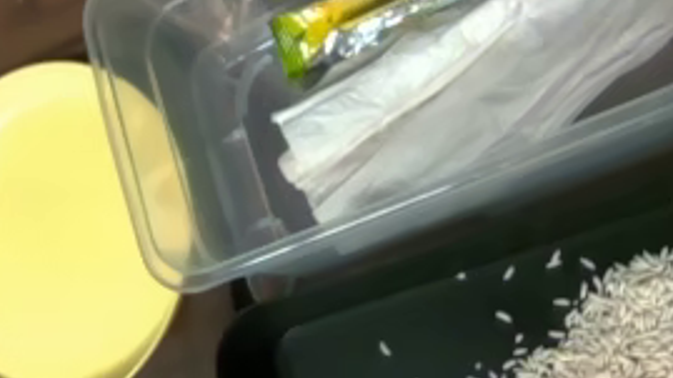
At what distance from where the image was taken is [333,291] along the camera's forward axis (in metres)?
0.363

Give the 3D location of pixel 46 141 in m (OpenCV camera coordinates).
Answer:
(-0.159, -0.026, 0.431)

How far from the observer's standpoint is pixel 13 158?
0.437 metres

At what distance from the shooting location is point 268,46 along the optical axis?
38.7 cm

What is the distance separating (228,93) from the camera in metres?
0.390

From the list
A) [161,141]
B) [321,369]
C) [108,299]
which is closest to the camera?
[161,141]

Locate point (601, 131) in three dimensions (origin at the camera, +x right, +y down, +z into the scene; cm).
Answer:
(8.9, -1.9, 28.4)

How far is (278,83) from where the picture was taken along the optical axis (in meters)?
0.382

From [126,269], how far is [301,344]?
99 mm

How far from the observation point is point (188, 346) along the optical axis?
0.384m

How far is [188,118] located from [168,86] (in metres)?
0.019

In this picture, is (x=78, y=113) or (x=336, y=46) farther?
(x=78, y=113)

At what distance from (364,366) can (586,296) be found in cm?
9.7

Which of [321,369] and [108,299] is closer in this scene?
[321,369]

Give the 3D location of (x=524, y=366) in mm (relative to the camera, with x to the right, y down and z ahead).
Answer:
(75, 72, 337)

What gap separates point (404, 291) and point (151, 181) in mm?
124

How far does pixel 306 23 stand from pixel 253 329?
0.456ft

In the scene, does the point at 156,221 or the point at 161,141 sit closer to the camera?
the point at 156,221

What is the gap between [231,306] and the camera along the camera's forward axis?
38.0cm

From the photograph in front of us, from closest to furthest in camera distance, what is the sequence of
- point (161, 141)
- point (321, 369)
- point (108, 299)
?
point (161, 141) < point (321, 369) < point (108, 299)

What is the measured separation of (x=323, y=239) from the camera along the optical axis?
0.301 metres

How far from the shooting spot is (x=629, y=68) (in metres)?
0.335

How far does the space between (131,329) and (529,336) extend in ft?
0.615
